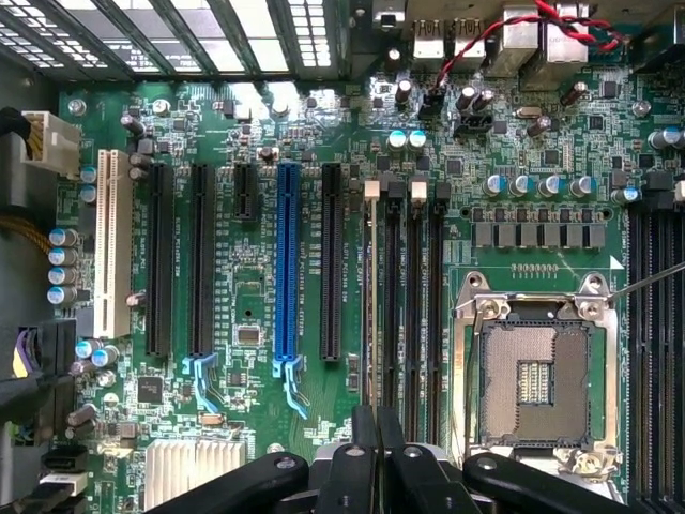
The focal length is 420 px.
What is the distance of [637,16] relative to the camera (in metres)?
0.180

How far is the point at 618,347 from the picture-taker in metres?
0.195

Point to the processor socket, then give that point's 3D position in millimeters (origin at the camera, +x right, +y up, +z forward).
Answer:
(533, 384), at (90, -57, 195)

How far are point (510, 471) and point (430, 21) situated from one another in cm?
17.7

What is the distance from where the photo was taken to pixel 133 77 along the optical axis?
201mm

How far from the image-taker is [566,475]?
190 millimetres

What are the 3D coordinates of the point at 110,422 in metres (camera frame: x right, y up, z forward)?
(-0.112, -0.078, 0.202)

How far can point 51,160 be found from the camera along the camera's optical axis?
185 mm

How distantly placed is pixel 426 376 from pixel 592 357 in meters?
0.078

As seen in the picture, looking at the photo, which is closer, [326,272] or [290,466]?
[290,466]

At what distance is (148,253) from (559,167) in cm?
19.7

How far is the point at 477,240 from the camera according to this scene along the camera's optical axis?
19.5 centimetres

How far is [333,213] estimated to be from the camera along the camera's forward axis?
0.197 m

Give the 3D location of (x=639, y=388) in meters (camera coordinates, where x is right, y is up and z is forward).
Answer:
(0.136, -0.058, 0.190)

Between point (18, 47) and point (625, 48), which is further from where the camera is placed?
point (625, 48)

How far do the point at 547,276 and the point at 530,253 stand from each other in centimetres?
1.4

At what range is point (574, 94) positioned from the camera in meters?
0.189
